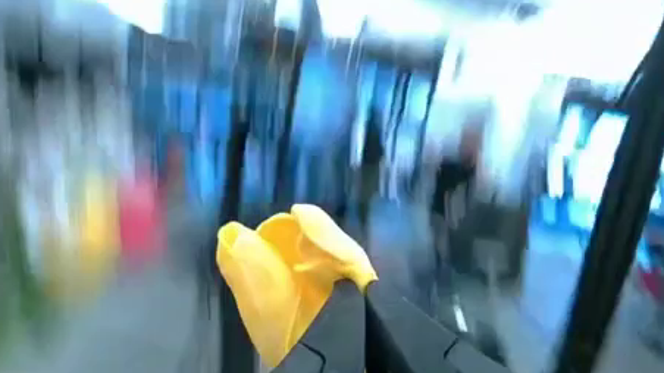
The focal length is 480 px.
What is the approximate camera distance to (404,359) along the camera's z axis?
0.068 m

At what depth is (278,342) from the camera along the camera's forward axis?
113mm

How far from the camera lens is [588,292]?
503mm

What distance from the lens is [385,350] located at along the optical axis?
0.077 m

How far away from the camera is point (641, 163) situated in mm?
481

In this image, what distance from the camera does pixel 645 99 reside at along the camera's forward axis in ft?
1.581

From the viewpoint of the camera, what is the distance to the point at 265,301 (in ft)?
0.382
